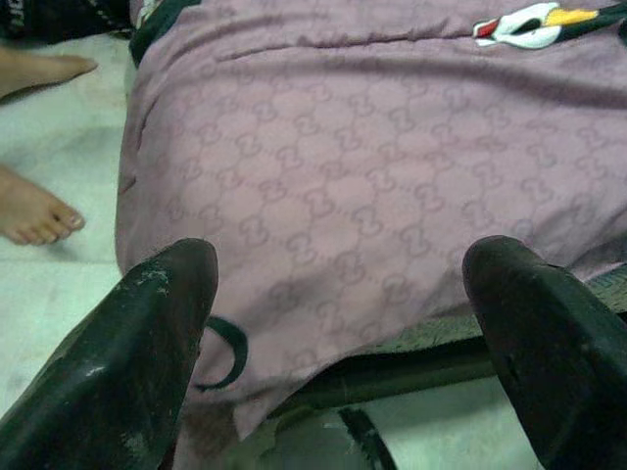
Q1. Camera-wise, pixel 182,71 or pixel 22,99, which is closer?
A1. pixel 182,71

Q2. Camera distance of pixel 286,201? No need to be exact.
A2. 194 mm

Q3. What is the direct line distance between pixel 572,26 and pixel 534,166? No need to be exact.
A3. 113 mm

